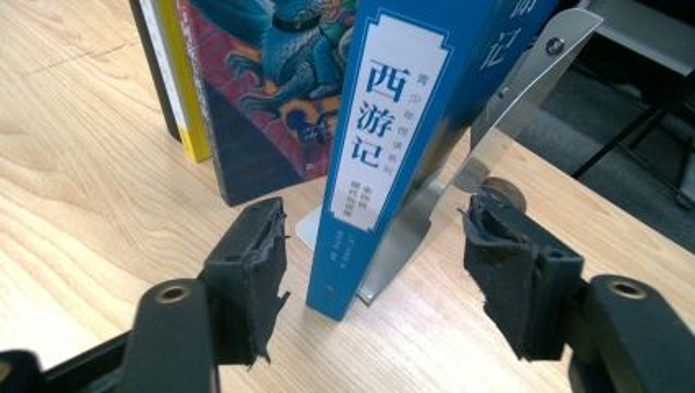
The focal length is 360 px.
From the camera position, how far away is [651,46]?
1.444m

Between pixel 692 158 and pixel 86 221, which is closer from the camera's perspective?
pixel 86 221

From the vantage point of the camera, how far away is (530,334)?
7.4 centimetres

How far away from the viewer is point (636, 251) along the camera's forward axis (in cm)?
32.4

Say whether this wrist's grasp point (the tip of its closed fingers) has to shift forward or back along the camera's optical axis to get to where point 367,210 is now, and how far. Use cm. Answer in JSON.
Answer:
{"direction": "forward", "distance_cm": 3.0}

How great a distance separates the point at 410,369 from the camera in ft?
0.769

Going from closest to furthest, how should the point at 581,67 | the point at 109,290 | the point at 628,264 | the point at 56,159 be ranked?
the point at 109,290, the point at 56,159, the point at 628,264, the point at 581,67

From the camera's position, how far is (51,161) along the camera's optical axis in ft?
0.914

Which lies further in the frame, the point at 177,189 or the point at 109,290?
the point at 177,189

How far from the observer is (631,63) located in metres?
1.670

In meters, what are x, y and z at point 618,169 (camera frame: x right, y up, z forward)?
(1.077, 0.107, 1.400)

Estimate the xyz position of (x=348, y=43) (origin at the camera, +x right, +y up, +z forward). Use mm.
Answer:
(1, 103, 239)

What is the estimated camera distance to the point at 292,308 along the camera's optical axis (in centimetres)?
24.4

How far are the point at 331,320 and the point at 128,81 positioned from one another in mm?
297

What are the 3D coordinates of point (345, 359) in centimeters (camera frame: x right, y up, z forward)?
(-0.1, -10.6, 23.1)

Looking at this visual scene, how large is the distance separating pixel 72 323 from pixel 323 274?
161 mm

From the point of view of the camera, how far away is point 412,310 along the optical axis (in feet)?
0.845

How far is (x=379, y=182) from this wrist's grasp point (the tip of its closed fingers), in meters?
0.021

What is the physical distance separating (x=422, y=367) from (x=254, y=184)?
7.04 inches

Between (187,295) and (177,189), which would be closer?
(187,295)

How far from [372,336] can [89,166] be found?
25.6 cm

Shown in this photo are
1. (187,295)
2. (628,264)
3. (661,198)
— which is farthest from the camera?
(661,198)

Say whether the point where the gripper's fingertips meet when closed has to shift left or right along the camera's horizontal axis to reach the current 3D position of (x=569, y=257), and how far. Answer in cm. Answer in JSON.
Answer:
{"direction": "right", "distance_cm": 3.4}

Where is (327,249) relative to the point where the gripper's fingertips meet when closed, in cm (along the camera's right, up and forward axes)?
(-1.9, -2.0, 6.3)

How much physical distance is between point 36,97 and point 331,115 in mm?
265

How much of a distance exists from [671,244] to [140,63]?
548 millimetres

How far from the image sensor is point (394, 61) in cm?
9.7
